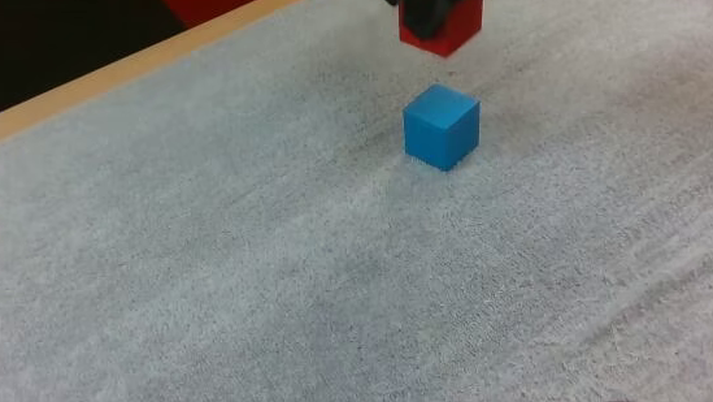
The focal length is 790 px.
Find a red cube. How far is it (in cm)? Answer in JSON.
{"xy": [462, 21], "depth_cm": 47.5}
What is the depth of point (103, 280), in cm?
53.7
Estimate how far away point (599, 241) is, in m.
0.512
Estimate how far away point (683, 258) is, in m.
0.496
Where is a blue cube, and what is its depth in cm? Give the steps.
Pixel: (442, 125)
Edges: (426, 162), (455, 90)
Apparent span = √((455 − 426)² + (162 − 90)²) = 78 px
Real span ≈ 5.6 cm
Depth = focal length × real span / apparent span = 790 × 5.6 / 78 = 56.7 cm
